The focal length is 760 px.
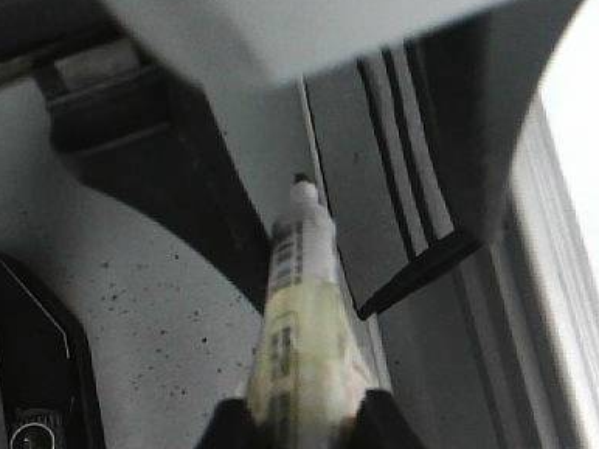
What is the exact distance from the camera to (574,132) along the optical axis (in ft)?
0.957

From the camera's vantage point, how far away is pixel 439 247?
471mm

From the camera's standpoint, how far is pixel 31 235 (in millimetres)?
1109

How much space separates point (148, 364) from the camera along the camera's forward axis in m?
1.074

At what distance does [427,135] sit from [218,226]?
33.9 centimetres

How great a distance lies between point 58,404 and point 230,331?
28.0 centimetres

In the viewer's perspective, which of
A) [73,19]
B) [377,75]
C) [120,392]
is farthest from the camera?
[120,392]

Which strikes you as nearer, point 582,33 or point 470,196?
point 470,196

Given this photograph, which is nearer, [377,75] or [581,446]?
[581,446]

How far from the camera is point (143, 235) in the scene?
113.6cm

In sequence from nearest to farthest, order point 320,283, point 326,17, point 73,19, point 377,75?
point 326,17 → point 73,19 → point 320,283 → point 377,75

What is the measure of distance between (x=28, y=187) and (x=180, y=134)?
3.529ft

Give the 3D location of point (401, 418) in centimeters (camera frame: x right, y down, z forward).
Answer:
(1.5, 2.8, 10.8)

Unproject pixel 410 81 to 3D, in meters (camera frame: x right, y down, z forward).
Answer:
(0.069, -0.089, 0.478)

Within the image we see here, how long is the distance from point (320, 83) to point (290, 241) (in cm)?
53.1

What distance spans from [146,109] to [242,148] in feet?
3.481

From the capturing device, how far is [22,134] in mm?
1156

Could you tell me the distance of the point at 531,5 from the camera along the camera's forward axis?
0.124 metres

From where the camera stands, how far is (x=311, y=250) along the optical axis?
155 mm

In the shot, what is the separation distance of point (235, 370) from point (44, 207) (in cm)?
37.1

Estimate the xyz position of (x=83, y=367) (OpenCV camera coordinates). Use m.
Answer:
(-0.286, 0.189, 1.000)

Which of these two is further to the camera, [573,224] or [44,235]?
[44,235]

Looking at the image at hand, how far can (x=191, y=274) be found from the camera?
112.8cm
